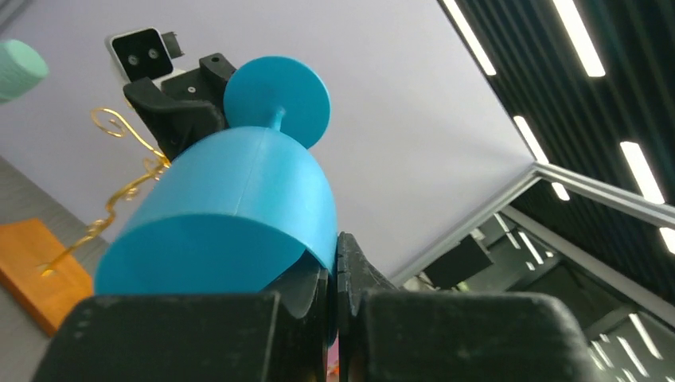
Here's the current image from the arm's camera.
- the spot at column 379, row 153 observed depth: 34 inches
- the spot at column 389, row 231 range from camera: 37 inches
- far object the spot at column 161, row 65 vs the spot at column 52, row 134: the spot at column 52, row 134
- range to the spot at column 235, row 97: 9 inches
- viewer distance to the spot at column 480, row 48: 127 inches
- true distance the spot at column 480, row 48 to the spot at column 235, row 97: 140 inches
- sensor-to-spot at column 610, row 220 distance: 133 inches
